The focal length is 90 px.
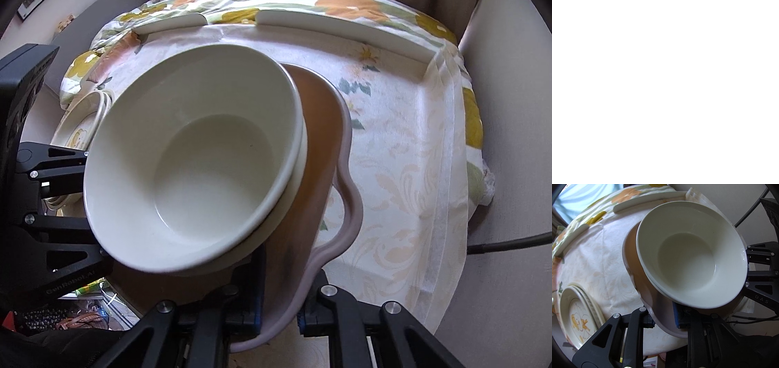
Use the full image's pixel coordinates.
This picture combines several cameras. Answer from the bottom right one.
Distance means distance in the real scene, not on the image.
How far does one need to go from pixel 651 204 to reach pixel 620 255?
194 mm

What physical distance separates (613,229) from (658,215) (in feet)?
0.602

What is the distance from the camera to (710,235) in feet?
0.349

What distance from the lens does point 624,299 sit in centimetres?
14.8

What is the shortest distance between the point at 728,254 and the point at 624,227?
0.779ft

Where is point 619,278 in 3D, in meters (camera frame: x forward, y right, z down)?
(0.159, -0.092, 0.016)

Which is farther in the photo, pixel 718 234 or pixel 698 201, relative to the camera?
pixel 698 201

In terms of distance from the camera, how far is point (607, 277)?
0.157 meters

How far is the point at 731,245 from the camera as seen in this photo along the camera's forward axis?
8.5cm

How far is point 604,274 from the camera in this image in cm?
15.8

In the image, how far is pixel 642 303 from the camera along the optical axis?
149mm

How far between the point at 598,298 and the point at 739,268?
0.809 feet

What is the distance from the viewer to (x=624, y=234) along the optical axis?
18.9 centimetres

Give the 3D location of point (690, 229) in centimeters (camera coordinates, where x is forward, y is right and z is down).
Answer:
(11.3, 3.5, -6.0)

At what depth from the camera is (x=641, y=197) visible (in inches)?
7.60

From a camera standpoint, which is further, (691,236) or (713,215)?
(691,236)

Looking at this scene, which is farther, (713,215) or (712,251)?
(712,251)
